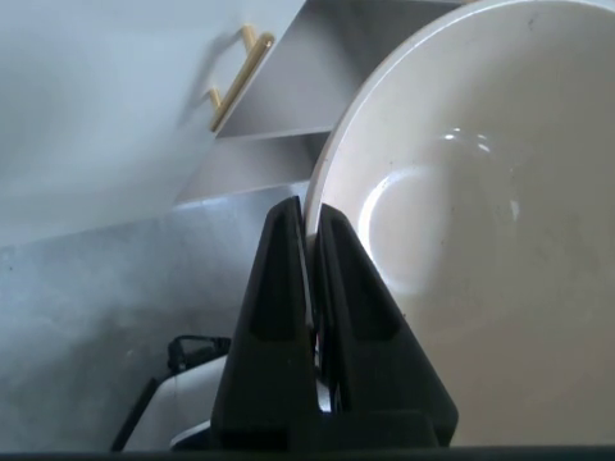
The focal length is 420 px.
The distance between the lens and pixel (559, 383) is 15.7 cm.
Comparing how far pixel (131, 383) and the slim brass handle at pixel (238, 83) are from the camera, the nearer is the slim brass handle at pixel (238, 83).
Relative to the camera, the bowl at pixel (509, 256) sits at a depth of 17.4 cm.
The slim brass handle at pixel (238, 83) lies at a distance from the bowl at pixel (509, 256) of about 25.8 cm.
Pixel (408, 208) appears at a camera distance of 17.2 cm.
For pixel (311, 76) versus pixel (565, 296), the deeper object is pixel (311, 76).
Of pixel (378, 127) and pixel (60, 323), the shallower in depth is pixel (378, 127).
